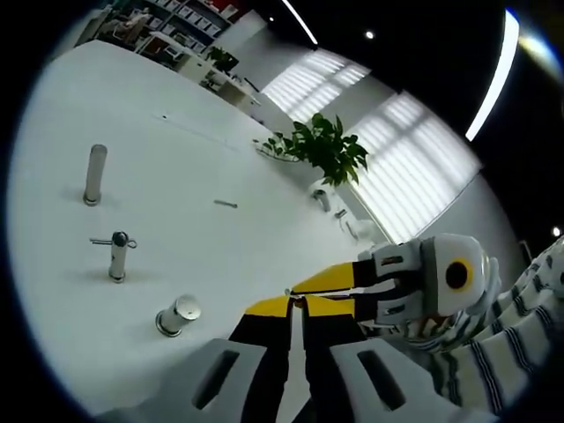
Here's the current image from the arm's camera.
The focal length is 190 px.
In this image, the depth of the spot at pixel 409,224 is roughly 204 cm.
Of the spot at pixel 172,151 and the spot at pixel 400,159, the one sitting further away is the spot at pixel 400,159.
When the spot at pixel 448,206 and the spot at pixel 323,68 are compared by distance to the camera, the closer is the spot at pixel 448,206.
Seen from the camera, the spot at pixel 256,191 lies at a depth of 46 cm.
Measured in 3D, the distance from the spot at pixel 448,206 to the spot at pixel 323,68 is 331 cm.
